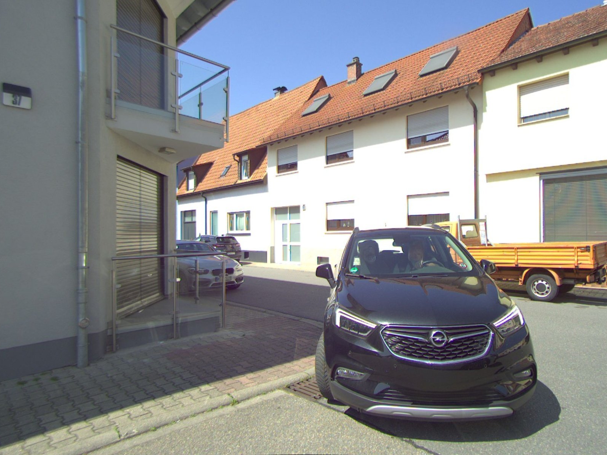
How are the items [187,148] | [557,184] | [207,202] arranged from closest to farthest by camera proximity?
[187,148]
[557,184]
[207,202]

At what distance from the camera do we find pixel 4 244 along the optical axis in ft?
13.2

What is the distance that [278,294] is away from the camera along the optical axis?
31.1 ft

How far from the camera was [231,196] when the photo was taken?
23.2 meters

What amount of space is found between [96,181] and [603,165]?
475 inches

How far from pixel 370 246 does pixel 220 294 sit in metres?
5.74

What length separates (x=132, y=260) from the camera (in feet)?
19.9

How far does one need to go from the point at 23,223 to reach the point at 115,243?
4.49 ft

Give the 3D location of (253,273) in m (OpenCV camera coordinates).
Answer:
(-1.81, 1.61, 13.39)

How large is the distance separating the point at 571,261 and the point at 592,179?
3.80m

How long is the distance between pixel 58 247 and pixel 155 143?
7.19ft

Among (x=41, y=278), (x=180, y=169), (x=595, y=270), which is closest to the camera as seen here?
(x=41, y=278)

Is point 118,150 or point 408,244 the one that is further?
point 118,150

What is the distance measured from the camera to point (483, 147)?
12150 millimetres

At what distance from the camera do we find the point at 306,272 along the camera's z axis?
14565 mm

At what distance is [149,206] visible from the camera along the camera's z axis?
6.62m

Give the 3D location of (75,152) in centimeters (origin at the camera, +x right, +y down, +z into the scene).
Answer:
(-264, -83, 437)

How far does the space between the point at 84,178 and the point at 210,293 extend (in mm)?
5890

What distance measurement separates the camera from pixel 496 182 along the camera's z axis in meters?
12.0

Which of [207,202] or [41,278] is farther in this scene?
[207,202]

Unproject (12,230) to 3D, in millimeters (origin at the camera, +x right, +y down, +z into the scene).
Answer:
(-3136, 32, 4053)

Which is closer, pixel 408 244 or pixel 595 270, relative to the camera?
pixel 408 244

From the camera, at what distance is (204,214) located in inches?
1010
